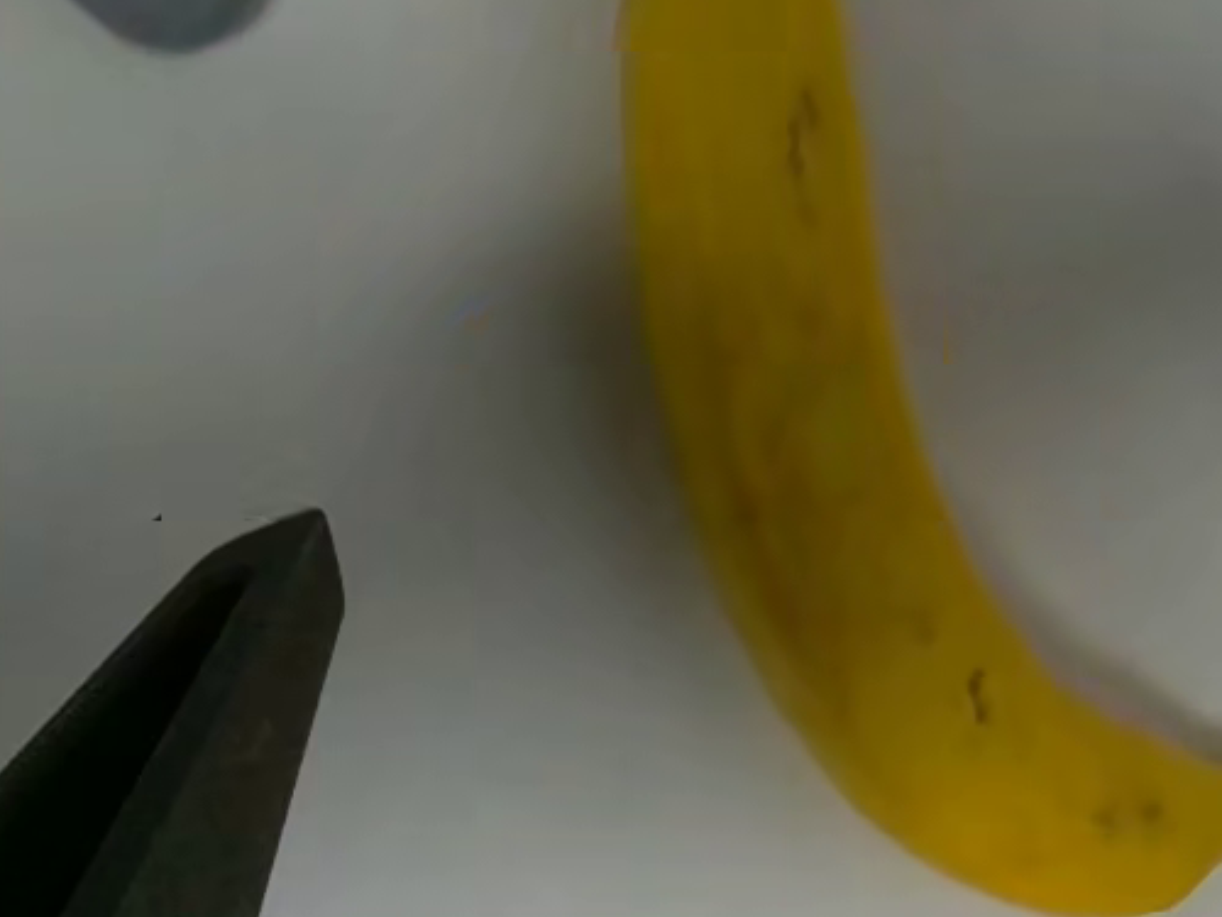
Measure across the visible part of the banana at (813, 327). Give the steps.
Actual size ≈ 17.5 cm
Edges: (621, 13), (1170, 907)
Apparent size = √((1170 - 621)² + (907 - 13)²) = 1049 px
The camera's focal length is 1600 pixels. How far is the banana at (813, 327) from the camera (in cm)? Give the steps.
Distance = focal length × actual size / apparent size = 1600 × 17.5 / 1049 = 26.7 cm
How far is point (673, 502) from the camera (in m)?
0.271
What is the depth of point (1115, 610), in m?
0.303
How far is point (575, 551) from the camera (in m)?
0.266
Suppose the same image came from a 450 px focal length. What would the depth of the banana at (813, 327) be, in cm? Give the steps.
Distance = focal length × actual size / apparent size = 450 × 17.5 / 1049 = 7.5 cm
